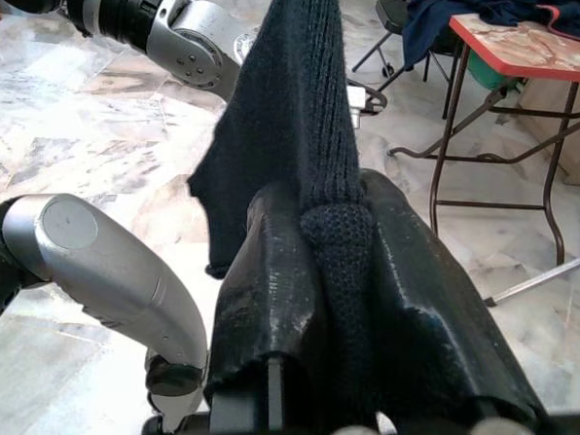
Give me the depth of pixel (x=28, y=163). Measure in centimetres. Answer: 128.5 cm
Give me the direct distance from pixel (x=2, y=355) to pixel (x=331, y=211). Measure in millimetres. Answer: 1090 mm
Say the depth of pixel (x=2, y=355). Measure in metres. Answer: 0.877 m
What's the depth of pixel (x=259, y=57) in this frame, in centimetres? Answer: 10.4 cm
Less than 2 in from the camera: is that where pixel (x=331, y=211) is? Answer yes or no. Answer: No
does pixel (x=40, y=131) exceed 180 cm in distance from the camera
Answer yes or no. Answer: No
